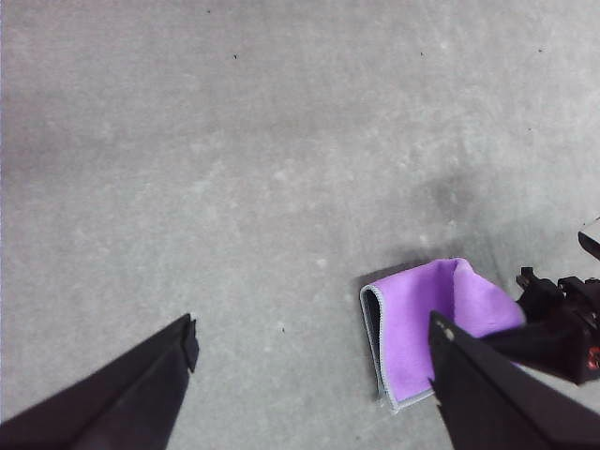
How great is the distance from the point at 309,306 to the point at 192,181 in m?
0.150

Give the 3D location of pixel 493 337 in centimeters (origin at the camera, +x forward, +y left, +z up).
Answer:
(34.5, -14.6, -9.1)

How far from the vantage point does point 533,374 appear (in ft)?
1.612

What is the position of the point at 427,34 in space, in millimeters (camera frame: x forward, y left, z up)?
(502, -135, 223)

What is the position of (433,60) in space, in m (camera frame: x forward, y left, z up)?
(0.501, -0.142, 0.192)

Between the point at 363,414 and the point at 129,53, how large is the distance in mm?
370

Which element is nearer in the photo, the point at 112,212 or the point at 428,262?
the point at 112,212

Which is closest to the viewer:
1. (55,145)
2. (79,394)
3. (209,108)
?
(79,394)

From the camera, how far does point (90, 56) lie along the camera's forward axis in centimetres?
32.8

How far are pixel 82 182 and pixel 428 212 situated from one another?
33.2 cm

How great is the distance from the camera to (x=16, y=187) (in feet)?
0.966

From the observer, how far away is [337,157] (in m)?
0.421

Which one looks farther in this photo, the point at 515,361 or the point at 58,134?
the point at 515,361

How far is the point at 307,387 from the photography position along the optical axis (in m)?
0.373

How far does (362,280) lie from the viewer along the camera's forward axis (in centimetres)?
41.4

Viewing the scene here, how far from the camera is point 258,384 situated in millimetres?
354

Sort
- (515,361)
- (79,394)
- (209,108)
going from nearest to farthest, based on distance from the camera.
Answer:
(79,394) < (515,361) < (209,108)

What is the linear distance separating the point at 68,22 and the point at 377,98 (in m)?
0.286

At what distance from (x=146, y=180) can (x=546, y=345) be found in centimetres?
33.1

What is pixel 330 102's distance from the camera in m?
0.426

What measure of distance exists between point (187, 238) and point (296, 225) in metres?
0.098

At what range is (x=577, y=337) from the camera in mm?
311
